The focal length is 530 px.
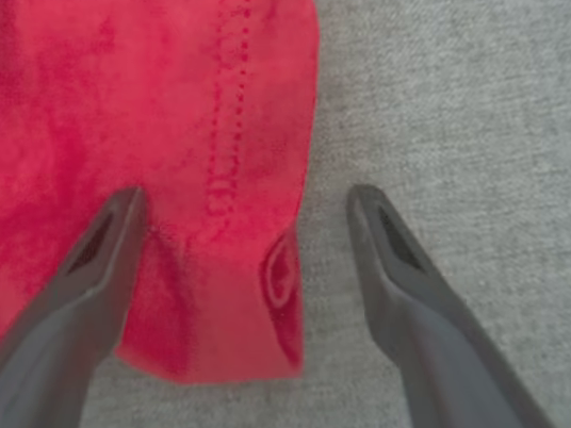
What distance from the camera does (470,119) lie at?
0.10m

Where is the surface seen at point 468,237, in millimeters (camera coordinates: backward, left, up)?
(-100, -34, -4)

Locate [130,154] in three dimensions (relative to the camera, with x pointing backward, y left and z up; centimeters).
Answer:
(-10.2, 3.1, 1.2)

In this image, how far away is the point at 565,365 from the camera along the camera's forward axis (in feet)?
0.33

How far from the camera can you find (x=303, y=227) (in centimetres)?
10.1

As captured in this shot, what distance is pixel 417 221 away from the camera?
10.0 cm

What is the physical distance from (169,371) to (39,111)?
5.8 centimetres

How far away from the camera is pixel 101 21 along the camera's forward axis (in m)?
0.10

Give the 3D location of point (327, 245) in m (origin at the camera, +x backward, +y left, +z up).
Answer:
(-0.101, -0.008, -0.006)

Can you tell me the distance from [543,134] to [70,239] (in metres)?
0.10

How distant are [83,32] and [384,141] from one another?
6.4cm

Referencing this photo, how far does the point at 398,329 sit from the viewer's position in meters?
0.08

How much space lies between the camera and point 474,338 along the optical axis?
0.07m

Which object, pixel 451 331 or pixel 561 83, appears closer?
pixel 451 331

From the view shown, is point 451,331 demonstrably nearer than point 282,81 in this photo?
Yes

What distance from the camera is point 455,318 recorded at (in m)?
0.08

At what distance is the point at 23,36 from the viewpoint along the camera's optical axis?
102 mm

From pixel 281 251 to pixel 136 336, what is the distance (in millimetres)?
33
